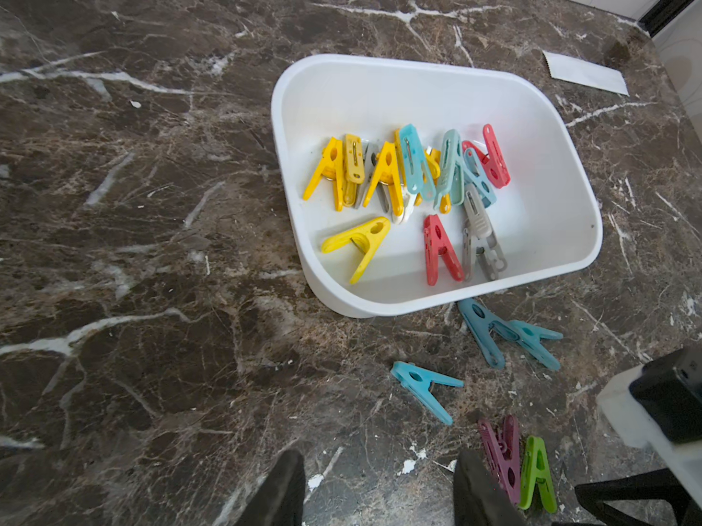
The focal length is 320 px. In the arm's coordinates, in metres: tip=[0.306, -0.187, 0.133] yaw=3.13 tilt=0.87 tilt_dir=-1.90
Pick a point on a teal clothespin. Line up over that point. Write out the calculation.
Teal clothespin: pixel (415, 377)
Where the gripper would land: (310, 438)
Gap right in the image ≈ 0.071 m
Gap up in the image ≈ 0.036 m
Image right, in the arm's axes = (cos(yaw), sin(yaw)) = (cos(3.13), sin(3.13)) = (-1.000, 0.012)
Image up, in the arm's axes = (-sin(yaw), cos(yaw)) = (-0.012, -1.000)
Move = gap right × image right + gap up × image up = 0.071 × (-1.000, 0.012) + 0.036 × (-0.012, -1.000) = (-0.071, -0.035) m
Target = tip + move = (0.306, -0.187) + (-0.071, -0.035) = (0.235, -0.222) m
Length of the move = √((-0.071)² + (-0.035)²) = 0.079 m
Lined up already (within 0.02 m)? 0.079 ≥ 0.02, so no
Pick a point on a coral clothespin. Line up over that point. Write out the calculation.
Coral clothespin: pixel (437, 242)
Where the gripper would land: (310, 438)
Gap right in the image ≈ 0.090 m
Gap up in the image ≈ 0.135 m
Image right, in the arm's axes = (cos(yaw), sin(yaw)) = (cos(3.13), sin(3.13)) = (-1.000, 0.012)
Image up, in the arm's axes = (-sin(yaw), cos(yaw)) = (-0.012, -1.000)
Move = gap right × image right + gap up × image up = 0.090 × (-1.000, 0.012) + 0.135 × (-0.012, -1.000) = (-0.092, -0.134) m
Target = tip + move = (0.306, -0.187) + (-0.092, -0.134) = (0.214, -0.321) m
Length of the move = √((-0.092)² + (-0.134)²) = 0.163 m
Lined up already (within 0.02 m)? 0.163 ≥ 0.02, so no
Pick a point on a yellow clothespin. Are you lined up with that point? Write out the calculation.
Yellow clothespin: pixel (367, 236)
Where the gripper would land: (310, 438)
Gap right in the image ≈ 0.030 m
Gap up in the image ≈ 0.128 m
Image right, in the arm's axes = (cos(yaw), sin(yaw)) = (cos(3.13), sin(3.13)) = (-1.000, 0.012)
Image up, in the arm's axes = (-sin(yaw), cos(yaw)) = (-0.012, -1.000)
Move = gap right × image right + gap up × image up = 0.030 × (-1.000, 0.012) + 0.128 × (-0.012, -1.000) = (-0.032, -0.128) m
Target = tip + move = (0.306, -0.187) + (-0.032, -0.128) = (0.274, -0.315) m
Length of the move = √((-0.032)² + (-0.128)²) = 0.132 m
Lined up (within 0.02 m)? 0.132 ≥ 0.02, so no
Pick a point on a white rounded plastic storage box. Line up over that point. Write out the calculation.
White rounded plastic storage box: pixel (361, 96)
Where the gripper would land: (310, 438)
Gap right in the image ≈ 0.014 m
Gap up in the image ≈ 0.220 m
Image right, in the arm's axes = (cos(yaw), sin(yaw)) = (cos(3.13), sin(3.13)) = (-1.000, 0.012)
Image up, in the arm's axes = (-sin(yaw), cos(yaw)) = (-0.012, -1.000)
Move = gap right × image right + gap up × image up = 0.014 × (-1.000, 0.012) + 0.220 × (-0.012, -1.000) = (-0.017, -0.220) m
Target = tip + move = (0.306, -0.187) + (-0.017, -0.220) = (0.289, -0.407) m
Length of the move = √((-0.017)² + (-0.220)²) = 0.221 m
Lined up already (within 0.02 m)? 0.221 ≥ 0.02, so no
